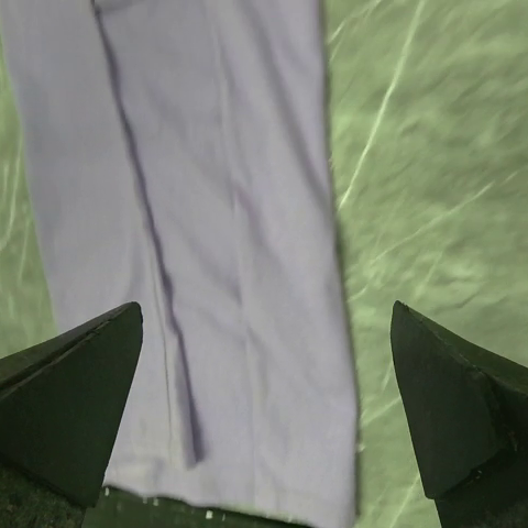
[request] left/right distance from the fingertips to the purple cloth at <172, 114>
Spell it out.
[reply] left eighty millimetres
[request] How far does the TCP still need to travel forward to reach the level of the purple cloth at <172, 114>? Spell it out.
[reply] two hundred nineteen millimetres
